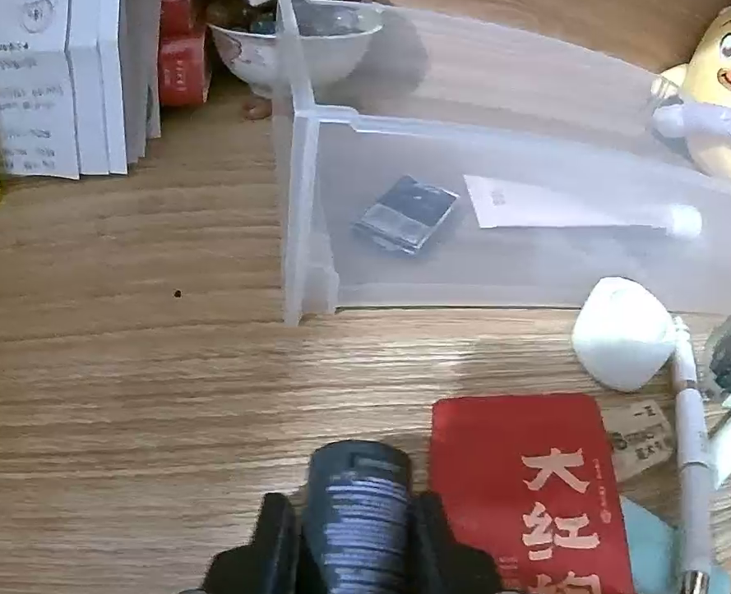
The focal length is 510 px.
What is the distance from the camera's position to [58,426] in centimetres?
12.9

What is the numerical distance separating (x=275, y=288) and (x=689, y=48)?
0.464 metres

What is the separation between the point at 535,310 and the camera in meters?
0.194

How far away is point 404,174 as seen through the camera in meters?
0.134

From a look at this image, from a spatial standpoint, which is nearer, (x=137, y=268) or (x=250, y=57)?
(x=137, y=268)

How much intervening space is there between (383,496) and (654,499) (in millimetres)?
102

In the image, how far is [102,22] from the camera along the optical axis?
6.55 inches

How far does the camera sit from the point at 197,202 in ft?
0.702

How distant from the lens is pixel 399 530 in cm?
10.0

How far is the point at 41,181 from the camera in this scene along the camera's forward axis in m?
0.218

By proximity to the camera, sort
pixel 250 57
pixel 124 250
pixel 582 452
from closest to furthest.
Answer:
1. pixel 582 452
2. pixel 124 250
3. pixel 250 57

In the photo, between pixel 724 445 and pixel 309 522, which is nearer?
pixel 309 522

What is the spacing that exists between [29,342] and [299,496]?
0.111 metres

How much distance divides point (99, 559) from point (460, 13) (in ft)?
1.319

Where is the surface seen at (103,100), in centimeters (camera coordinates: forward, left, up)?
(19.3, 11.5, 9.3)

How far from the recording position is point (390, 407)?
0.151 m

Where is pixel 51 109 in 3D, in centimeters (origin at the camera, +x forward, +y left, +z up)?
(19.1, 14.3, 9.4)

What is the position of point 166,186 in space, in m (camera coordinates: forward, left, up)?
(0.221, 0.092, 0.055)

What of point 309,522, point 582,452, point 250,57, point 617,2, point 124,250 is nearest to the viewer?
point 309,522

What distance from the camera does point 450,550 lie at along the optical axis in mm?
88

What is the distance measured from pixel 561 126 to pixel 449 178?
0.211 meters

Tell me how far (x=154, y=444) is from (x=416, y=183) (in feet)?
0.341

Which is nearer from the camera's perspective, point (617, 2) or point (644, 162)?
point (644, 162)
